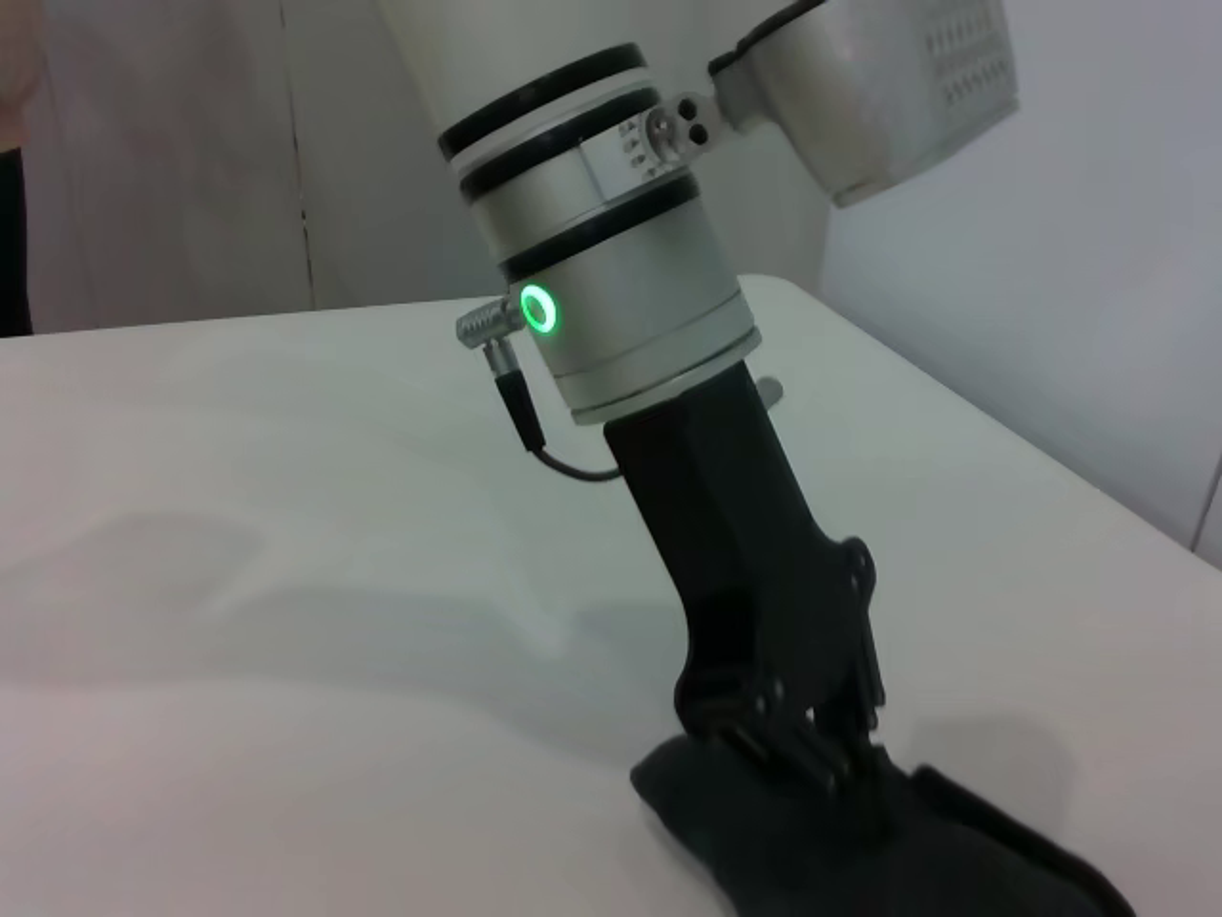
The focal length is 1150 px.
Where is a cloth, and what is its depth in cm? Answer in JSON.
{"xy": [888, 851], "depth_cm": 31.6}
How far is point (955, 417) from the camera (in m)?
0.67
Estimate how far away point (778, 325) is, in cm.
77.8
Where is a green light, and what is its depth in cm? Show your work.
Position in the image: (541, 310)
Opposite edges: (527, 285), (550, 331)
Size in pixels = √((550 - 527)² + (331 - 285)²) = 51 px
Physical size ≈ 1.3 cm
Distance from the camera = focal length × physical size / size in pixels = 1150 × 1.3 / 51 = 29.3 cm
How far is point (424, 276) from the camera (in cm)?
198.0
